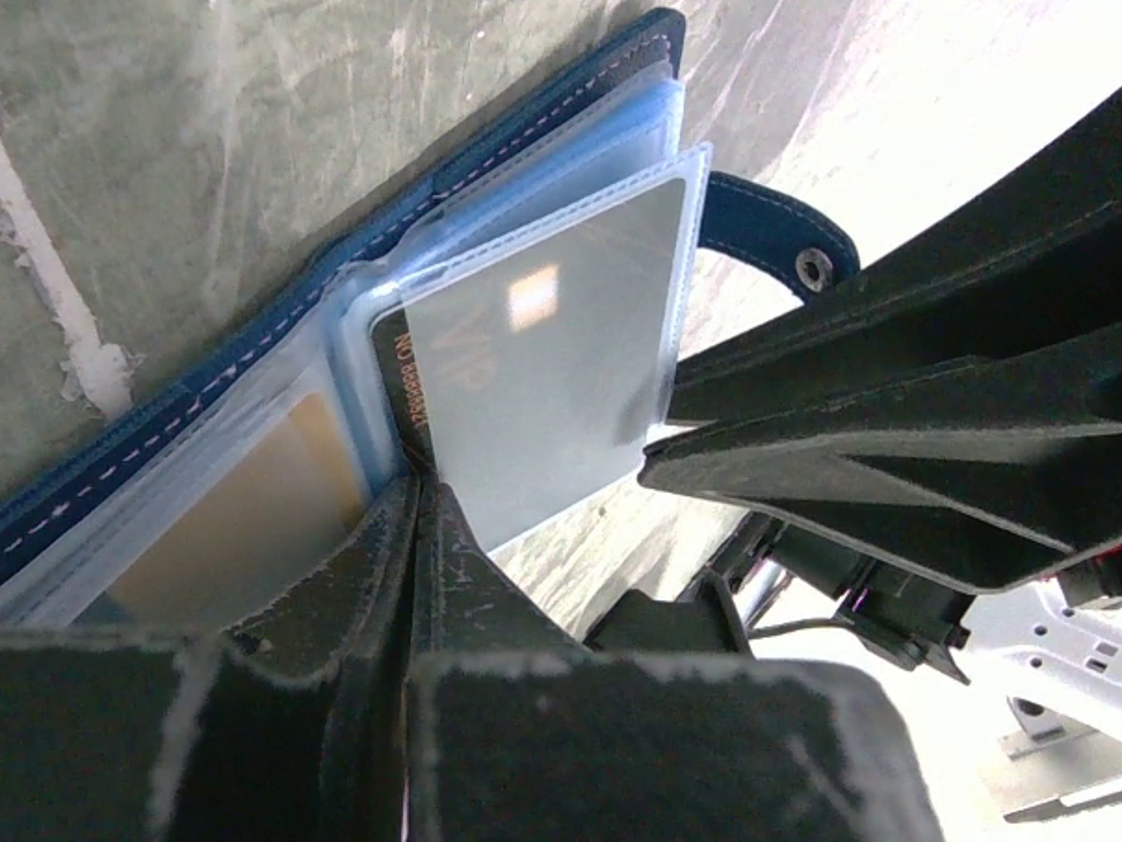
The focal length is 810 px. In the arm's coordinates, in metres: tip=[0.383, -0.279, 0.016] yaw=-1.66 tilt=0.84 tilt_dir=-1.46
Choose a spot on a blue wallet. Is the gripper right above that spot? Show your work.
Blue wallet: at (610, 97)
Spot straight below the gripper: (397, 478)
Gap right in the picture ≈ 0.039 m
Gap up in the picture ≈ 0.065 m
Picture right, in the arm's axes = (cos(yaw), sin(yaw)) = (cos(-1.66), sin(-1.66)) = (-0.089, -0.996)
Picture up, in the arm's axes = (-sin(yaw), cos(yaw)) = (0.996, -0.089)
Move = gap right × picture right + gap up × picture up = 0.039 × (-0.089, -0.996) + 0.065 × (0.996, -0.089) = (0.061, -0.045) m
Target = tip + move = (0.383, -0.279) + (0.061, -0.045) = (0.444, -0.324) m
Distance to move = √(0.061² + (-0.045)²) = 0.076 m
Lined up (within 0.02 m)? 0.076 ≥ 0.02, so no
